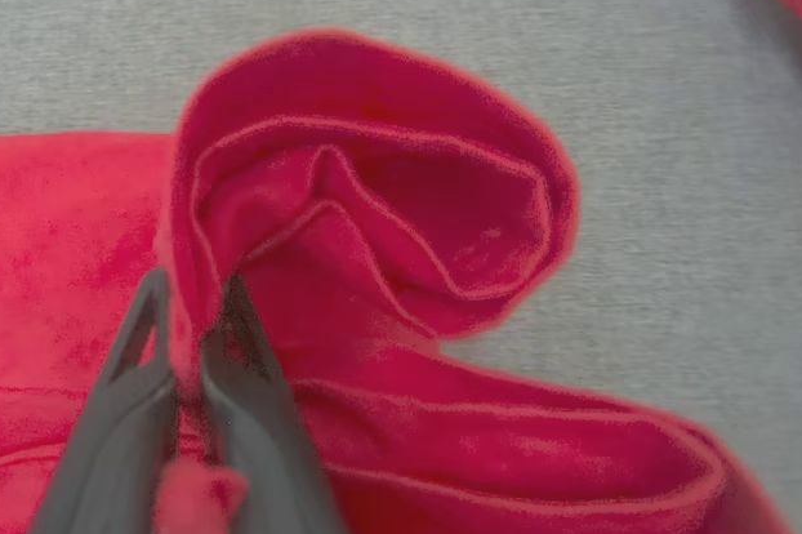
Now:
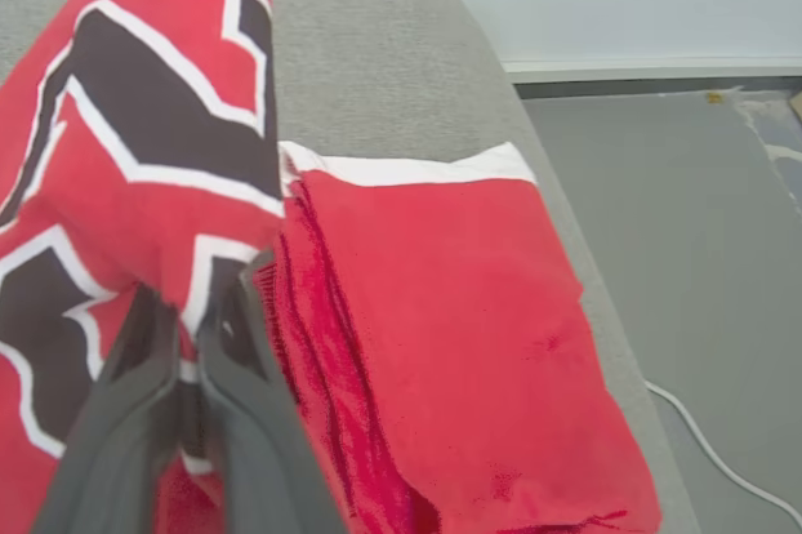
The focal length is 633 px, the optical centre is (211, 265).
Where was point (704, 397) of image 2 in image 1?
out of view
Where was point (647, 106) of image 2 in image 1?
out of view
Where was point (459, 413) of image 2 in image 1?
out of view
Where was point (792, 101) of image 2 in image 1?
out of view
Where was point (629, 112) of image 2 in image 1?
out of view
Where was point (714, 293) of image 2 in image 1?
out of view
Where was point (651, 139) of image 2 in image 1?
out of view
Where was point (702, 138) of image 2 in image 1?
out of view
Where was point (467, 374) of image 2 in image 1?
out of view
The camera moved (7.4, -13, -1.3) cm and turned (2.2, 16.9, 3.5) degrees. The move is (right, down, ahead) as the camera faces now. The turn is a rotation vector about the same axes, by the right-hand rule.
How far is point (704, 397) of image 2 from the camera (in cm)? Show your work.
Match in image 1: out of view, so can't triangulate
Estimated depth ≈ 67.8 cm
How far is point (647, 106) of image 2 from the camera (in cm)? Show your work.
Match in image 1: out of view, so can't triangulate
Estimated depth ≈ 85.3 cm
